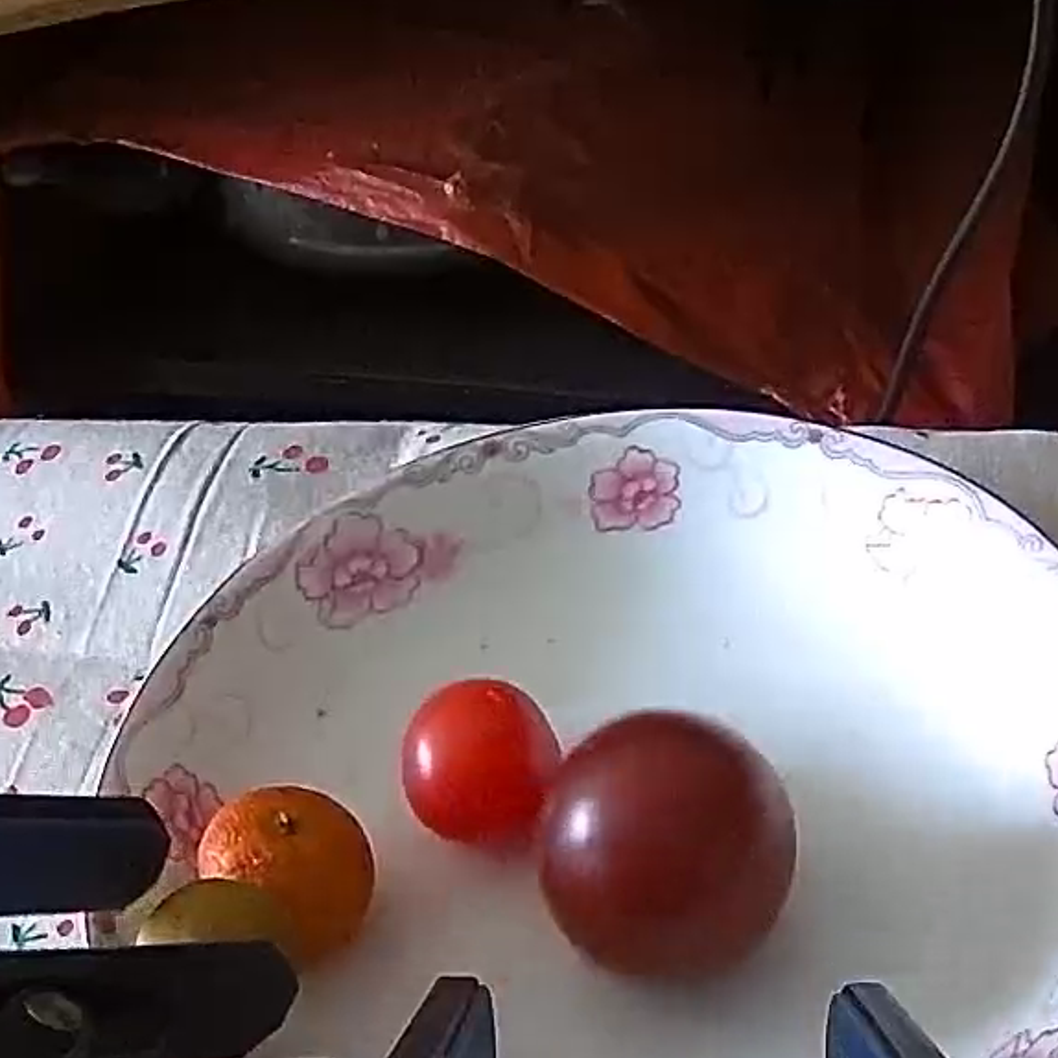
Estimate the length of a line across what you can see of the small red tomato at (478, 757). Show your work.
Actual size: about 2.9 cm
Endpoints: (442, 841), (511, 684)
Size in pixels = sqrt((511 - 442)^2 + (841 - 684)^2) = 171 px
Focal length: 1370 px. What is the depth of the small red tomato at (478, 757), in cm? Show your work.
Distance = focal length * actual size / size in pixels = 1370 * 2.9 / 171 = 23.2 cm
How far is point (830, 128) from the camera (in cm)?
40.0
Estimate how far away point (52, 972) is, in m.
0.142
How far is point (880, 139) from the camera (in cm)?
41.4
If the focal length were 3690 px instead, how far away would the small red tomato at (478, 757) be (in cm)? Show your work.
Distance = focal length * actual size / size in pixels = 3690 * 2.9 / 171 = 62.6 cm
